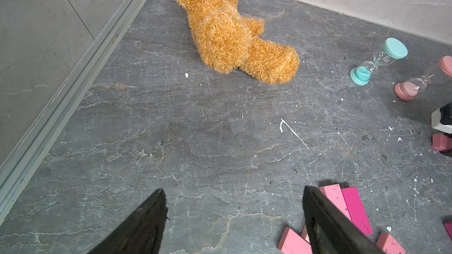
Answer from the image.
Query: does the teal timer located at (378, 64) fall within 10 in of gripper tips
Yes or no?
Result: no
